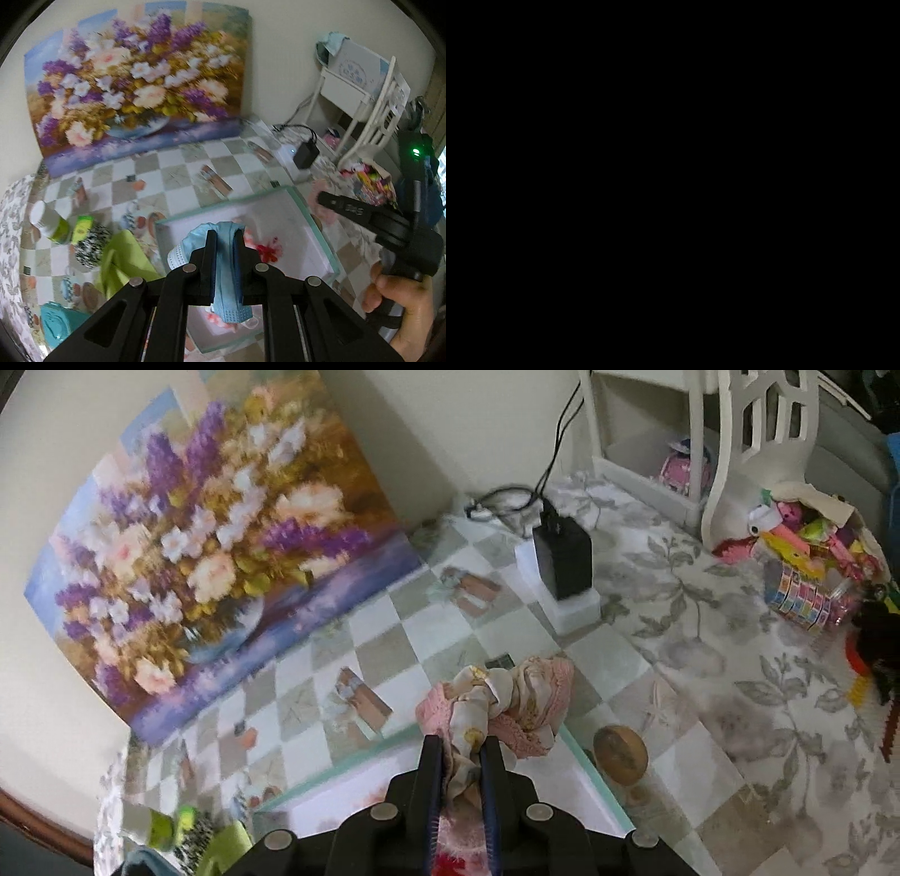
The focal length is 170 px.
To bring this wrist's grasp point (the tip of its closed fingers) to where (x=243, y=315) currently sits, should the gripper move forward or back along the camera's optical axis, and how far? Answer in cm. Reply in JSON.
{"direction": "back", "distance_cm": 3.0}

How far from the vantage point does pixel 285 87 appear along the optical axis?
1.646 feet

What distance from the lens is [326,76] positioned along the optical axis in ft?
1.435

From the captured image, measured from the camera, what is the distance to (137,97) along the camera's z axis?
1.044 feet

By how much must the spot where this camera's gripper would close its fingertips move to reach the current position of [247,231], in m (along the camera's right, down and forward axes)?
(0.046, 0.038, 0.170)

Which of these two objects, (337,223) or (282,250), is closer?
(282,250)

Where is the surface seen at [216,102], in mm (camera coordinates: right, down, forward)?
(-15, -232, 405)

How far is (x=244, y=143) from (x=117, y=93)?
1.208 ft

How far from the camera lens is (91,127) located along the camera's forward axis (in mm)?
306

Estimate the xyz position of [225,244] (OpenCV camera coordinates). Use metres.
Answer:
(0.003, 0.037, 0.119)

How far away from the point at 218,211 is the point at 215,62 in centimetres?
35.1

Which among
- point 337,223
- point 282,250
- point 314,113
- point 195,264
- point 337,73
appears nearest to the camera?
point 195,264

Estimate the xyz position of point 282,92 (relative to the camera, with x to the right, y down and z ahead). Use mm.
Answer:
(216, -357, 519)

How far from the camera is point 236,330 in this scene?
0.680 feet

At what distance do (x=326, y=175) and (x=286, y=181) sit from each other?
6.69 inches

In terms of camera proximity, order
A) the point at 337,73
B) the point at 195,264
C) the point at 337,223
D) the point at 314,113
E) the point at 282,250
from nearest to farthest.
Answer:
the point at 195,264 → the point at 282,250 → the point at 337,223 → the point at 337,73 → the point at 314,113

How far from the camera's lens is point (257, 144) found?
1.586 feet

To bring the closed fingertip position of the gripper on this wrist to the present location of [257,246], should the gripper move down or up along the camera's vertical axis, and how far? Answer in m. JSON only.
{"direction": "down", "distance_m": 0.060}

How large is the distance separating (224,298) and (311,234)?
29.0cm

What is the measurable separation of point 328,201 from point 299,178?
0.831ft

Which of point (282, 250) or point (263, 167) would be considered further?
point (263, 167)

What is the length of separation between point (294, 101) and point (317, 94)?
10.8 centimetres

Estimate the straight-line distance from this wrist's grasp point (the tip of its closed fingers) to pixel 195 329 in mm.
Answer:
200

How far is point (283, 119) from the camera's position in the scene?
2.001ft

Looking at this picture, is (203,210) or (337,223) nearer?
(203,210)

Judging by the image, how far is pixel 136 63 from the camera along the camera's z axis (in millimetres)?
262

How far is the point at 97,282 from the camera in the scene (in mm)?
215
